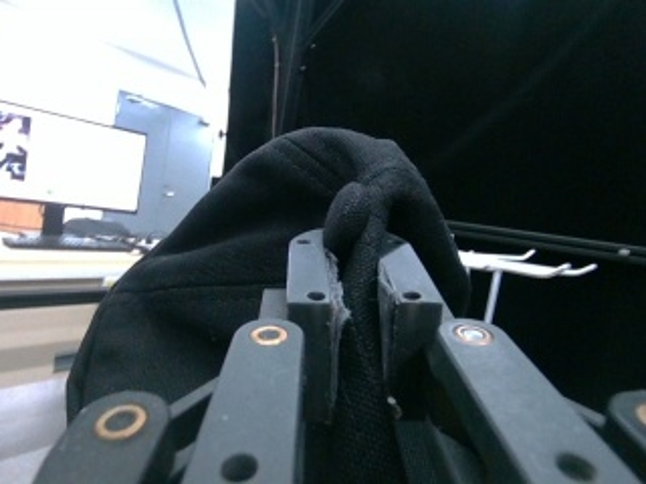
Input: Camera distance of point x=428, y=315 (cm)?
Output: 8.6 cm
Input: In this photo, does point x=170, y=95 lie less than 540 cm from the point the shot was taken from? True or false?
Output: true
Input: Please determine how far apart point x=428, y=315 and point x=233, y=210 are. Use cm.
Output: 10.7 cm
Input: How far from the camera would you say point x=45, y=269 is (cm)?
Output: 130.8 cm
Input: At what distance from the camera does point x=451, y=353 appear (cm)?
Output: 7.5 cm
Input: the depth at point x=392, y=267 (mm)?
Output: 104 mm
